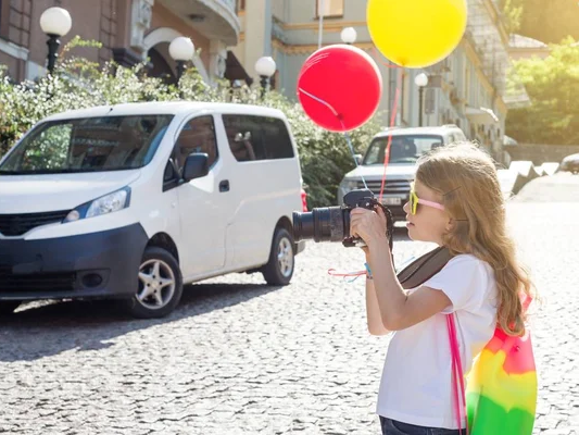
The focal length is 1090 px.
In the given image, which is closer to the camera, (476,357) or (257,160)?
(476,357)

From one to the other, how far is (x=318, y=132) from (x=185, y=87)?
6.03 m

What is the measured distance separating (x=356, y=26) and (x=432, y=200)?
3658cm

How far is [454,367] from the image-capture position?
2.87 metres

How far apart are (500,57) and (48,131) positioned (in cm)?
6086

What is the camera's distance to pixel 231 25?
91.5 feet

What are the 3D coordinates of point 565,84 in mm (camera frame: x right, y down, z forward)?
(19198, -9259, 76091)

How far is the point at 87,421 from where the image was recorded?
5.40 m

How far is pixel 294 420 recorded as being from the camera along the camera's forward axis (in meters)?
5.38

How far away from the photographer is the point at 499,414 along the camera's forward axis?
9.40 ft

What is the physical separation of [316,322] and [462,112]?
51746 millimetres

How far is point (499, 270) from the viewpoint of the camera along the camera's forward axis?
2.93 metres

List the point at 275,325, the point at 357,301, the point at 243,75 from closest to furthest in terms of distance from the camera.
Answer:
the point at 275,325 < the point at 357,301 < the point at 243,75

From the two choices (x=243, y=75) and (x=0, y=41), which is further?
(x=243, y=75)

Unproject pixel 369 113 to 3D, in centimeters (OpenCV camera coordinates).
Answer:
(33, -43, 454)

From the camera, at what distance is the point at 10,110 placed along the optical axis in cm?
1200

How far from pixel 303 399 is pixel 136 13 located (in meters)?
17.9

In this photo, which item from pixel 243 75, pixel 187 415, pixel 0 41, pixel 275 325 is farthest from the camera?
pixel 243 75

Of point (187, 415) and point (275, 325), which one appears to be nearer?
point (187, 415)

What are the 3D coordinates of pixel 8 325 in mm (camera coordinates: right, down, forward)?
(-2260, 868, 8778)

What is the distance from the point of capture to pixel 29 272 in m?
8.29

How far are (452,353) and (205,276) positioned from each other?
23.2 ft

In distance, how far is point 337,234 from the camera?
310 centimetres
